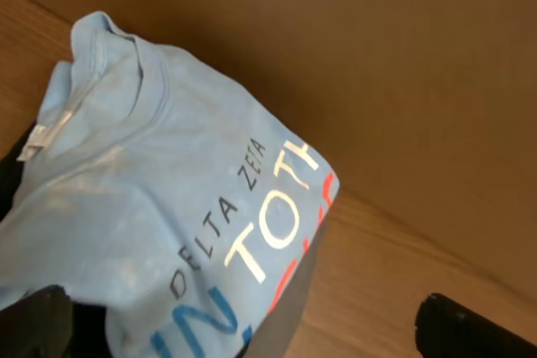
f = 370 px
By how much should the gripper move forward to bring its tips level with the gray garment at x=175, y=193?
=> Approx. 13.7 cm.
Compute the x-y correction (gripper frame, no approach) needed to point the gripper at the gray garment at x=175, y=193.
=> 4.5 cm left, 4.3 cm down.
